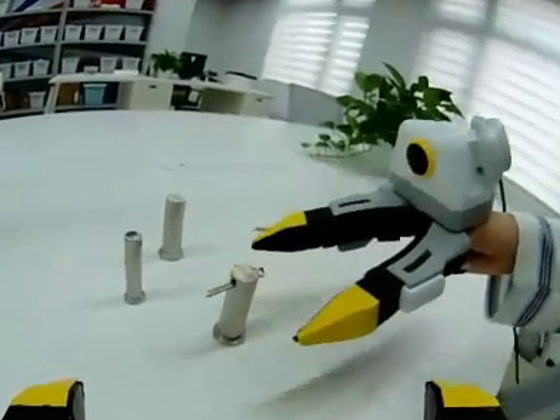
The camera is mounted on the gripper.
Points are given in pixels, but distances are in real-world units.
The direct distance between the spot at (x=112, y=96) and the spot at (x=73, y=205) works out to 4.76m.
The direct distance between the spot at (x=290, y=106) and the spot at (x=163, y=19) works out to 4.35m.
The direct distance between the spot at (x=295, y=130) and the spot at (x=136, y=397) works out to 1.17m.
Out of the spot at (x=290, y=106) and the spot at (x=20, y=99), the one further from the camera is the spot at (x=20, y=99).
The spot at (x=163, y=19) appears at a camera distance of 4.16m.
